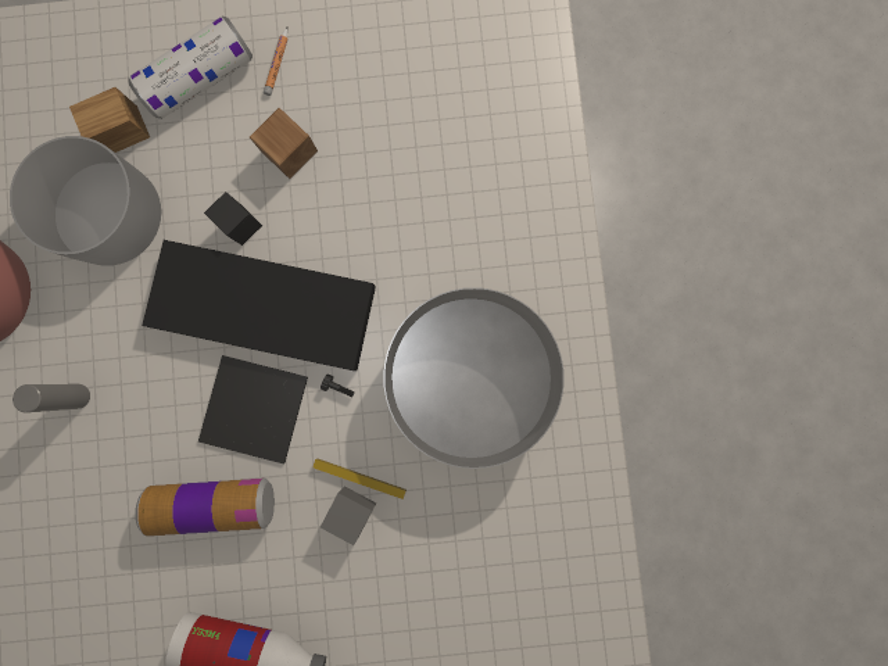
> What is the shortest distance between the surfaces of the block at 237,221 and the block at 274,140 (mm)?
61 mm
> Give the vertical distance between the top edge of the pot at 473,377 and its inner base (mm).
74 mm
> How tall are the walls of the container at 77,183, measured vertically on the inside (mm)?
68 mm
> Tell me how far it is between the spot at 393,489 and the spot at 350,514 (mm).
56 mm
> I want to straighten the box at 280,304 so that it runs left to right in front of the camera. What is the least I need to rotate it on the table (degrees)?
12°
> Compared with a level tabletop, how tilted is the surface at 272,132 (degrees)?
0°
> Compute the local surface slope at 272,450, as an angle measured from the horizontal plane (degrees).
0°
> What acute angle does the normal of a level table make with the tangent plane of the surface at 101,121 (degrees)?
90°
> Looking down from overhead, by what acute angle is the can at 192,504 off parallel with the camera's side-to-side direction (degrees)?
4°
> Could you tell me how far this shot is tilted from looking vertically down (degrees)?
5°
